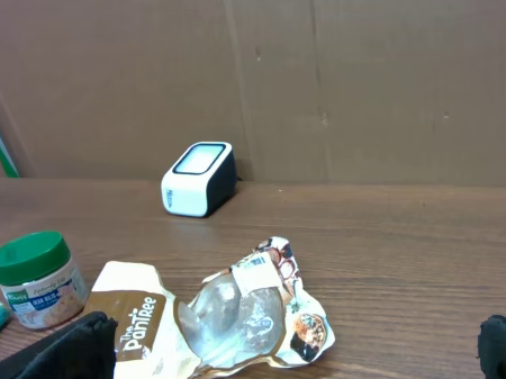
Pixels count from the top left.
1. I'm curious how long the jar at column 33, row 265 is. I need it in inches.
3.9 in
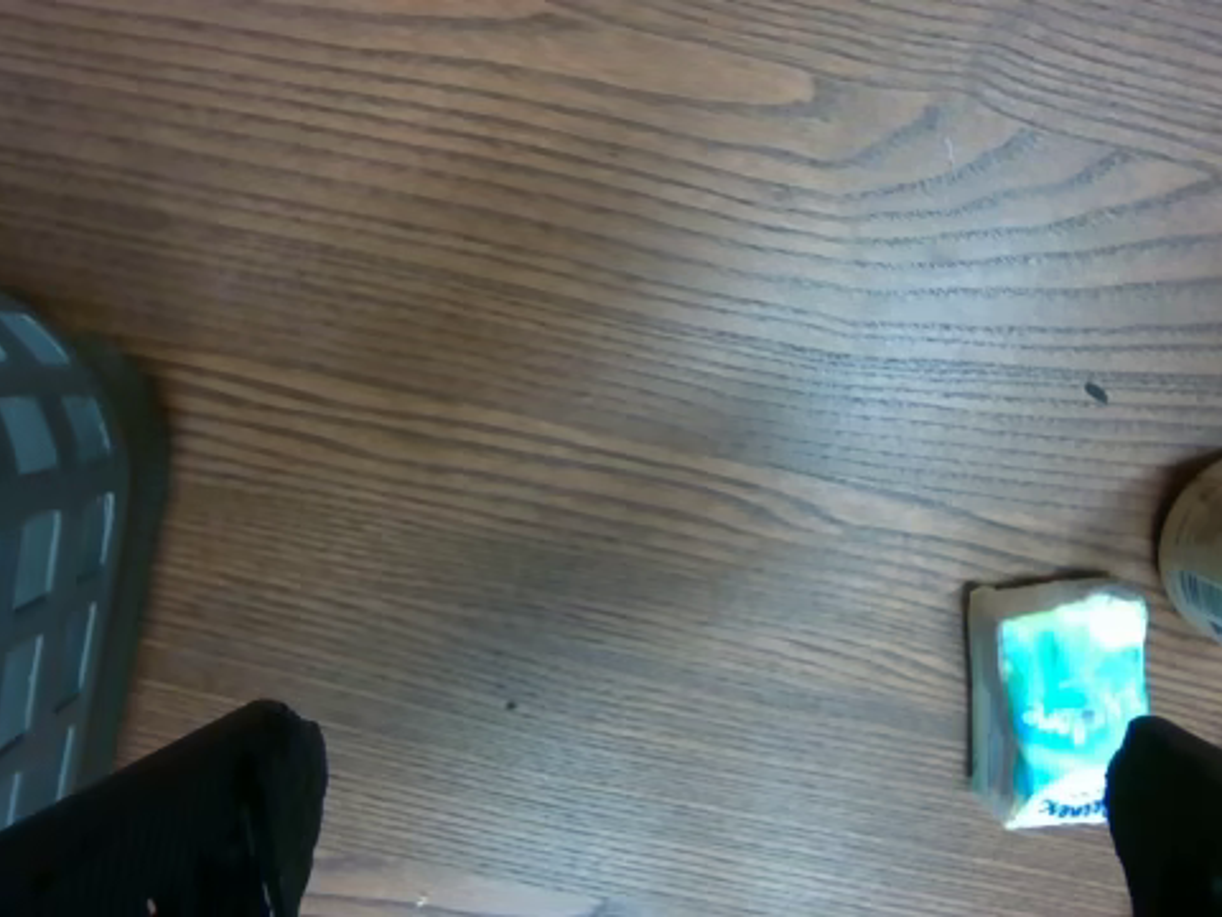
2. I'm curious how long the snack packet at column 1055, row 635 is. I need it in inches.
2.9 in
